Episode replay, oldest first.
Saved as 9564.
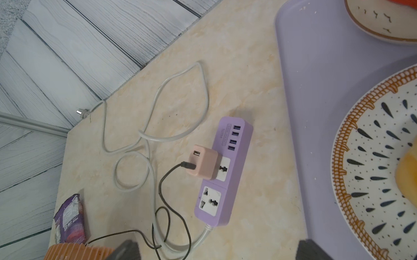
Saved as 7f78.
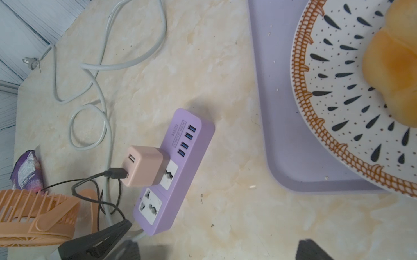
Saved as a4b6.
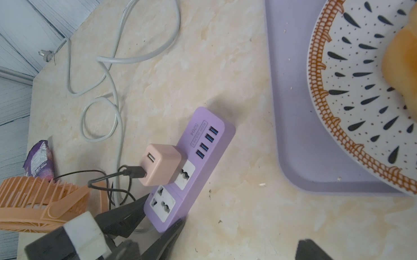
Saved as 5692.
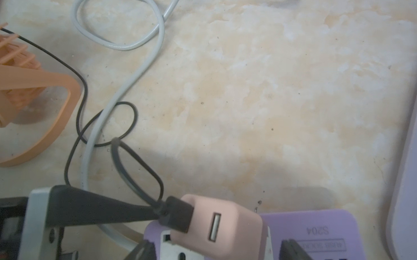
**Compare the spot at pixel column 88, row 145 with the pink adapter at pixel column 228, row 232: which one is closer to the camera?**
the pink adapter at pixel column 228, row 232

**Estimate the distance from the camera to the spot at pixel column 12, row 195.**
203 millimeters

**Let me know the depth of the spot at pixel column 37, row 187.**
202 millimeters

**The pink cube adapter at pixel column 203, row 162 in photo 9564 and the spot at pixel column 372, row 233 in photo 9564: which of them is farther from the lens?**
the pink cube adapter at pixel column 203, row 162 in photo 9564

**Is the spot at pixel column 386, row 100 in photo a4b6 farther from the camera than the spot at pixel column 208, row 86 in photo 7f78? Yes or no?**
no

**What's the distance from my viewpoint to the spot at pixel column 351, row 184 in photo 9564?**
191 millimeters

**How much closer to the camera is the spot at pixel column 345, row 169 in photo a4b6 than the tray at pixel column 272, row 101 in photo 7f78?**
41 millimeters

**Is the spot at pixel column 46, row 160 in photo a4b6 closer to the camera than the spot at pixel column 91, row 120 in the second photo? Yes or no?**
no

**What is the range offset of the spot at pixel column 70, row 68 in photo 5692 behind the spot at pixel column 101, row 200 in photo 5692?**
127 millimeters

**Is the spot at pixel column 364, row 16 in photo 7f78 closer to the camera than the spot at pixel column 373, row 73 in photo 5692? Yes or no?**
yes

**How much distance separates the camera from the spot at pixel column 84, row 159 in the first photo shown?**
650 millimeters

